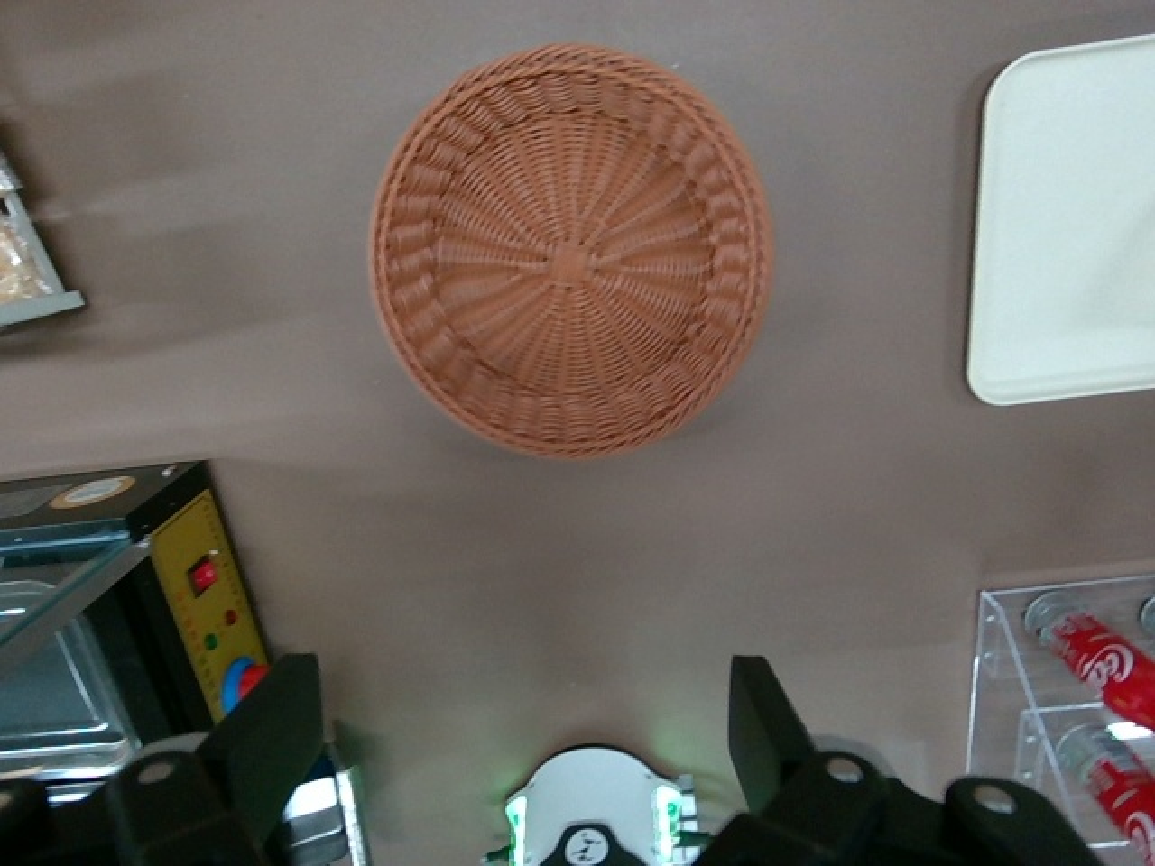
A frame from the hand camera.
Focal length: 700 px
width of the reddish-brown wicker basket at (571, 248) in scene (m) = 0.289
